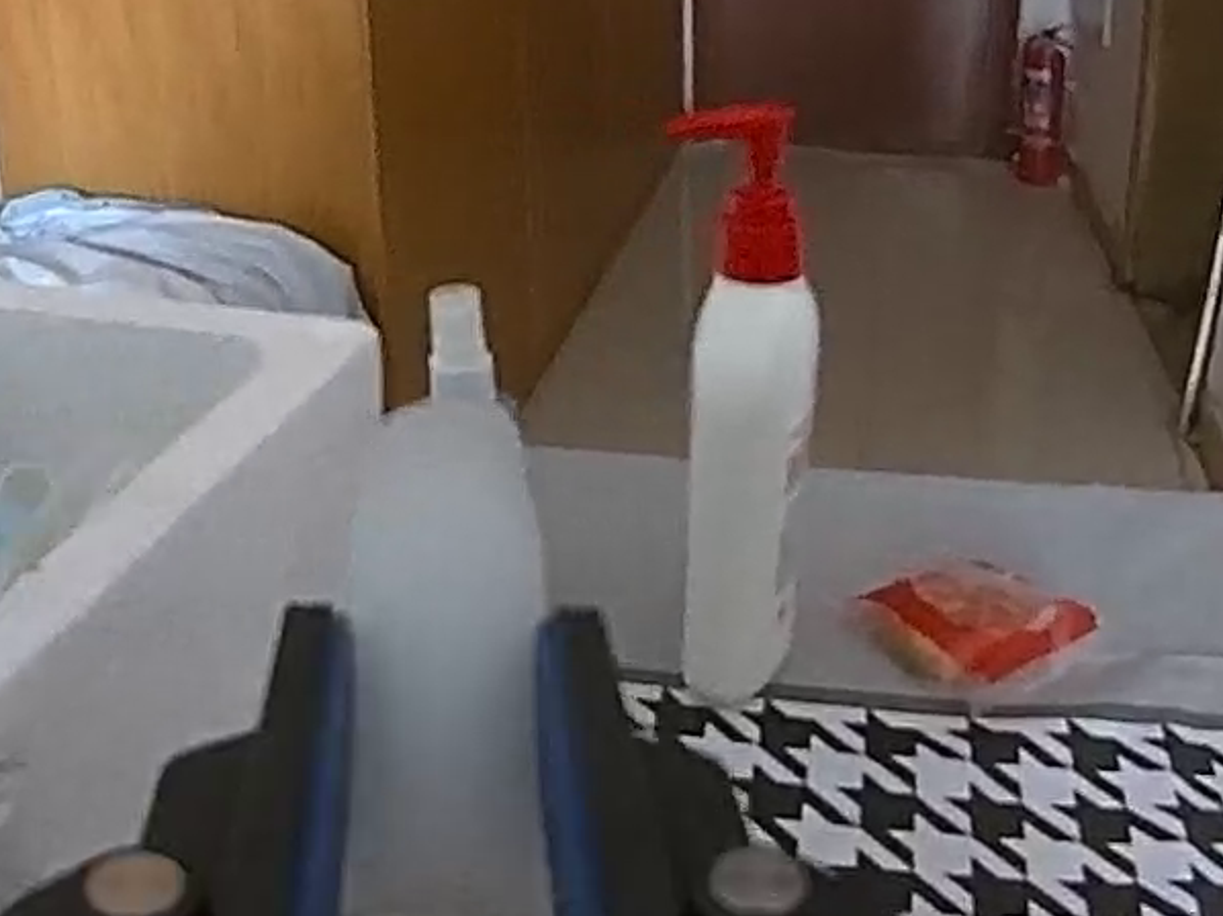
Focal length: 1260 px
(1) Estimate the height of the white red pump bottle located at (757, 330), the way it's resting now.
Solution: 165 mm.
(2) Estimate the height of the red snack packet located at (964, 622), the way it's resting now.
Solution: 29 mm.
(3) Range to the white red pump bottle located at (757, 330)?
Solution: 374 mm.
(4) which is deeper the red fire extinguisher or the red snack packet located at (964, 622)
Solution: The red fire extinguisher.
